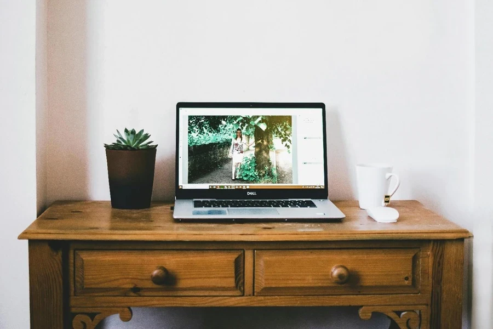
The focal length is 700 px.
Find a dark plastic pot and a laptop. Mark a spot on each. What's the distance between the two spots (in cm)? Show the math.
Dark plastic pot: at (131, 177), depth ≈ 161.7 cm
Laptop: at (252, 162), depth ≈ 166.9 cm
Difference in the image plane ≈ 28.1 cm
Depth difference = 166.9 − 161.7 = 5.2 cm
Straight-line distance = √(difference in the image plane² + depth difference²) = √(28.1² + 5.2²) = 28.6 cm
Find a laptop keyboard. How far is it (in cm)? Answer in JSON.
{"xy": [253, 204], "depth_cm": 162.0}
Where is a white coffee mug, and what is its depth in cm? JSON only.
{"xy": [374, 183], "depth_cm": 163.5}
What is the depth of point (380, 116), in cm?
177.8
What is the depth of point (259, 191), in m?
1.666
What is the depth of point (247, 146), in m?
1.670
